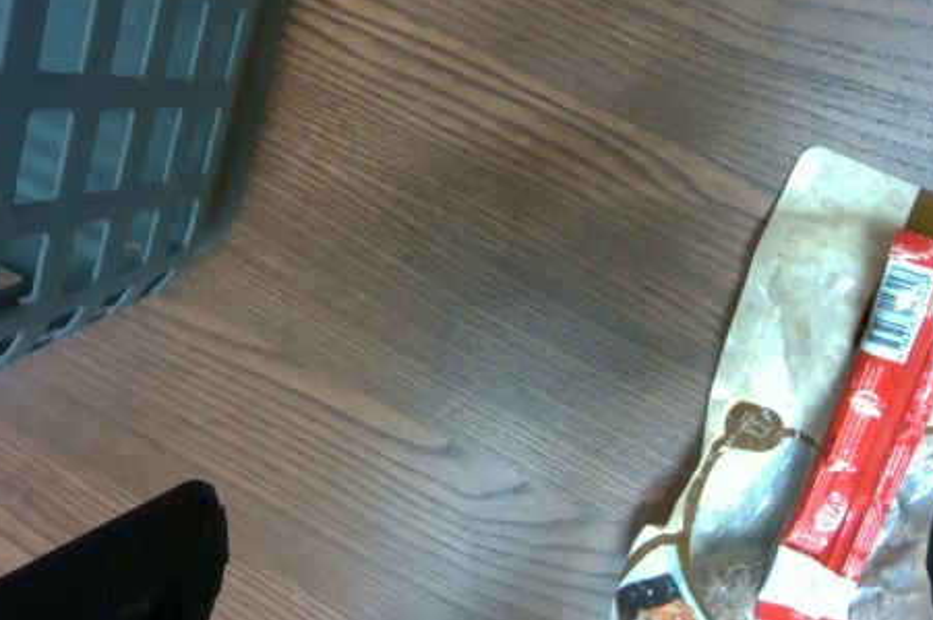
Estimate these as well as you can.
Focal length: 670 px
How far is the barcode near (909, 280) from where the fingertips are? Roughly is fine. 7 in
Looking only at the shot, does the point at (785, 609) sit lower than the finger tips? yes
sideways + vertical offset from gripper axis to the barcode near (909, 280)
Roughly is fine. right 4 in, then down 1 in
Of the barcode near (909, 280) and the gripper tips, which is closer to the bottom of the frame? the gripper tips
